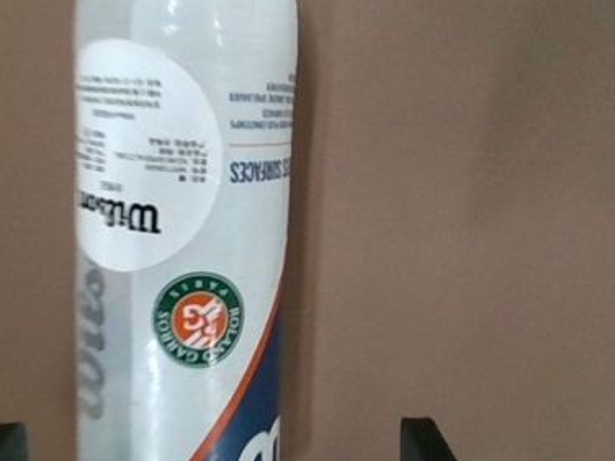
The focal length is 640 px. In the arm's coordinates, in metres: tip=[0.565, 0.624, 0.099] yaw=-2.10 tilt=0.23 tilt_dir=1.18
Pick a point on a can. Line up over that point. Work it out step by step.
Can: at (184, 25)
Spot straight below the gripper: (242, 380)
Gap right in the image ≈ -0.015 m
Gap up in the image ≈ 0.106 m
Image right, in the arm's axes = (cos(yaw), sin(yaw)) = (cos(-2.10), sin(-2.10)) = (-0.505, -0.863)
Image up, in the arm's axes = (-sin(yaw), cos(yaw)) = (0.863, -0.505)
Move = gap right * image right + gap up * image up = -0.015 * (-0.505, -0.863) + 0.106 * (0.863, -0.505) = (0.099, -0.041) m
New position = tip + move = (0.565, 0.624) + (0.099, -0.041) = (0.664, 0.583) m
Length of the move = sqrt(0.099^2 + (-0.041)^2) = 0.107 m
Lined up before the move (within 0.02 m)? 0.107 >= 0.02, so no
